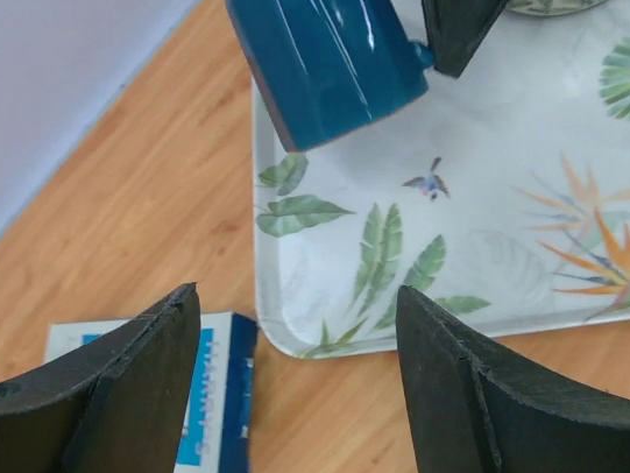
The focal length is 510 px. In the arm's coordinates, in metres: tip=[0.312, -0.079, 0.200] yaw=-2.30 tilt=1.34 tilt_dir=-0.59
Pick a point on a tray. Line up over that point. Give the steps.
Tray: pixel (561, 195)
Where the gripper would land: (453, 377)
Offset right in the image ≈ 0.077 m
Offset up in the image ≈ 0.101 m
Image right, in the arm's axes = (cos(yaw), sin(yaw)) = (cos(-2.30), sin(-2.30)) = (-0.666, -0.746)
Image up, in the arm's axes = (-sin(yaw), cos(yaw)) = (0.746, -0.666)
Move = offset right × image right + offset up × image up = 0.077 × (-0.666, -0.746) + 0.101 × (0.746, -0.666) = (0.024, -0.125) m
New position = tip + move = (0.312, -0.079) + (0.024, -0.125) = (0.336, -0.204) m
Length of the move = √(0.024² + (-0.125)²) = 0.127 m
Lined up before moving (within 0.02 m)? 0.127 ≥ 0.02, so no
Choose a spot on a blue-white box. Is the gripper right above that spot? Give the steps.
Blue-white box: pixel (211, 457)
Where the gripper would land: (453, 377)
Offset right in the image ≈ -0.148 m
Offset up in the image ≈ -0.045 m
Image right, in the arm's axes = (cos(yaw), sin(yaw)) = (cos(-2.30), sin(-2.30)) = (-0.666, -0.746)
Image up, in the arm's axes = (-sin(yaw), cos(yaw)) = (0.746, -0.666)
Move = offset right × image right + offset up × image up = -0.148 × (-0.666, -0.746) + (-0.045) × (0.746, -0.666) = (0.065, 0.140) m
New position = tip + move = (0.312, -0.079) + (0.065, 0.140) = (0.377, 0.061) m
Length of the move = √(0.065² + 0.140²) = 0.154 m
Lined up (within 0.02 m)? 0.154 ≥ 0.02, so no
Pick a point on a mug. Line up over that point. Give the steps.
Mug: pixel (338, 64)
Where the gripper would land: (453, 377)
Offset right in the image ≈ 0.001 m
Offset up in the image ≈ 0.114 m
Image right, in the arm's axes = (cos(yaw), sin(yaw)) = (cos(-2.30), sin(-2.30)) = (-0.666, -0.746)
Image up, in the arm's axes = (-sin(yaw), cos(yaw)) = (0.746, -0.666)
Move = offset right × image right + offset up × image up = 0.001 × (-0.666, -0.746) + 0.114 × (0.746, -0.666) = (0.084, -0.077) m
New position = tip + move = (0.312, -0.079) + (0.084, -0.077) = (0.396, -0.156) m
Length of the move = √(0.084² + (-0.077)²) = 0.114 m
Lined up before moving (within 0.02 m)? 0.114 ≥ 0.02, so no
